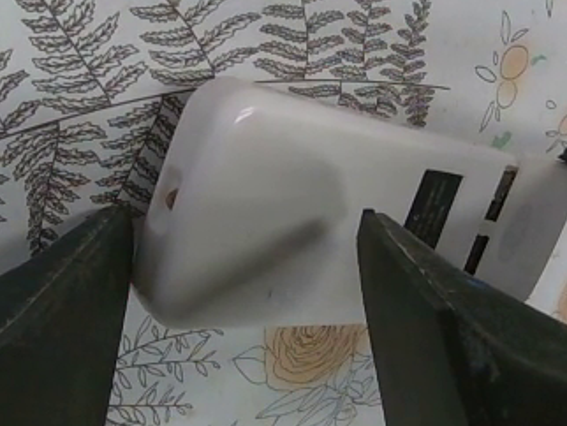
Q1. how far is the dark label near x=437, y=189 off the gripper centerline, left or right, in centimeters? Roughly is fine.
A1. Right by 5 centimeters.

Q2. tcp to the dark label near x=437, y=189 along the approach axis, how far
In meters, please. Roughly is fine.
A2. About 0.02 meters.

